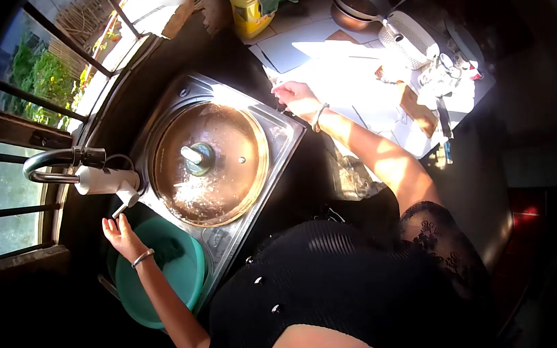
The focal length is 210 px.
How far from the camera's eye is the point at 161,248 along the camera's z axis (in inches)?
23.45

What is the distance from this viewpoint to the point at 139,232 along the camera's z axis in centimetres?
59.6

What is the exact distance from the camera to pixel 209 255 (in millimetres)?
489

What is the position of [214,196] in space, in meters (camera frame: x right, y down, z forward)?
(-0.149, 0.050, 0.466)

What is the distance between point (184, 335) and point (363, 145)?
18.17 inches

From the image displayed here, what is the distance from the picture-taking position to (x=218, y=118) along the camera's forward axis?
504 mm

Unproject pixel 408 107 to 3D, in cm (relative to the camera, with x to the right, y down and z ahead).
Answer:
(42.4, -22.6, 56.3)

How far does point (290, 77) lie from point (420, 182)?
0.456 meters

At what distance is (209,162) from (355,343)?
1.433 ft

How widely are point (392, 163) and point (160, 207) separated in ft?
1.780

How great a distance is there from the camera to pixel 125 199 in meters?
0.378

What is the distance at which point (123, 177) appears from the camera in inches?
15.36

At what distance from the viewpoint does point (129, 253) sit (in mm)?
288

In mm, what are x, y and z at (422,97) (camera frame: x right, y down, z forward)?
(522, -291, 594)

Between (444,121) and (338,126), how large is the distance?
2.007 ft

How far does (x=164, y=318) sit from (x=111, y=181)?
313mm

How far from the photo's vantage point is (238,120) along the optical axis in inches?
20.08

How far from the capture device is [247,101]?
52.3 centimetres
